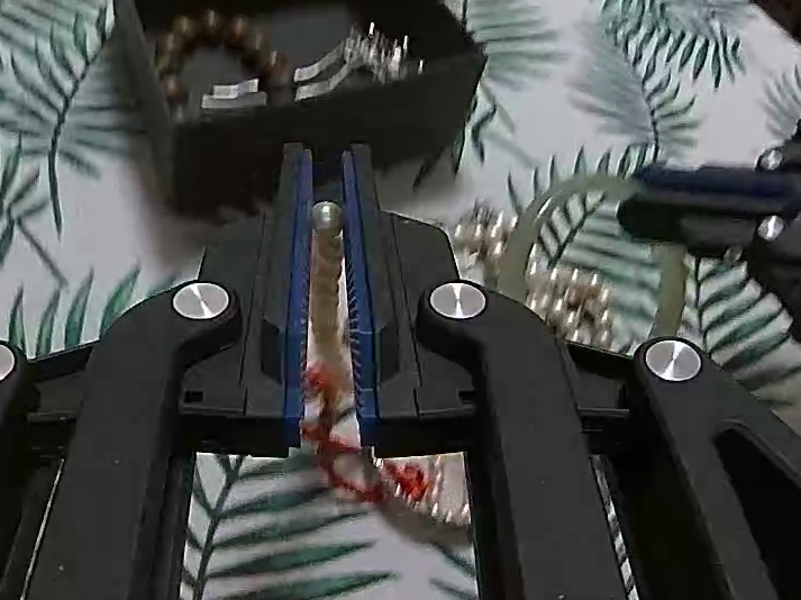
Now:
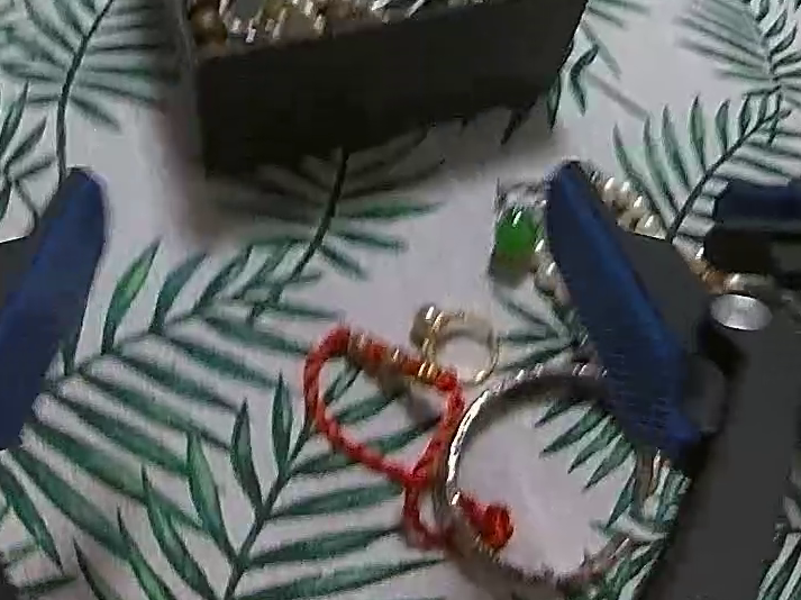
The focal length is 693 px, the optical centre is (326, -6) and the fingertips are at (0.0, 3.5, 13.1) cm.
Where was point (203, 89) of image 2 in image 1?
[174, 148]
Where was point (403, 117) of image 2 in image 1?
[333, 167]
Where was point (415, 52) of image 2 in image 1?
[341, 116]
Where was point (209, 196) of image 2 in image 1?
[178, 230]
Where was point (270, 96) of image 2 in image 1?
[225, 152]
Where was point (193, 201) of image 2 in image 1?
[165, 235]
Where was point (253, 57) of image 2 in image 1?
[218, 123]
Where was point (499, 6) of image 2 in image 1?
[408, 79]
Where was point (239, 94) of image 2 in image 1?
[201, 151]
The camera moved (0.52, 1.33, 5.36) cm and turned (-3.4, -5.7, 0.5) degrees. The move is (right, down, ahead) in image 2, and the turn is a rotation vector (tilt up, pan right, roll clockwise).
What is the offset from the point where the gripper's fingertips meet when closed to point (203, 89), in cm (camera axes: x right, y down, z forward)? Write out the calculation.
Same point in image 1: (174, 148)
Lens distortion: too large to triangulate
Depth ≈ 17.8 cm
Right of the camera = (x - centre x) × depth / focal length = (203 - 326) × 17.8 / 693 = -3.2 cm
Down from the camera = (y - centre y) × depth / focal length = (89 - (-6)) × 17.8 / 693 = 2.4 cm
From the fingertips = (right, down, depth) - fingertips = (-3.2, 2.4, 17.8) - (0.0, 3.5, 13.1) = (-3.2, -1.1, 4.7) cm
Is that point where the fingertips would close? no
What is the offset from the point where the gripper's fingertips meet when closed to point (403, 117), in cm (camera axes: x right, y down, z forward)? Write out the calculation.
Same point in image 1: (333, 167)
Lens distortion: small
Corrected for the turn = (333, 167) rotated by (3.4, 5.7, -0.5) degrees = (403, 124)
Disparity in y = 124 - 117 = 7 px, too small to triangulate
Depth ≈ 21.8 cm
Right of the camera = (x - centre x) × depth / focal length = (403 - 326) × 21.8 / 693 = 2.4 cm
Down from the camera = (y - centre y) × depth / focal length = (117 - (-6)) × 21.8 / 693 = 3.9 cm
From the fingertips = (right, down, depth) - fingertips = (2.4, 3.9, 21.8) - (0.0, 3.5, 13.1) = (2.4, 0.4, 8.7) cm
Is that point where the fingertips would close? no
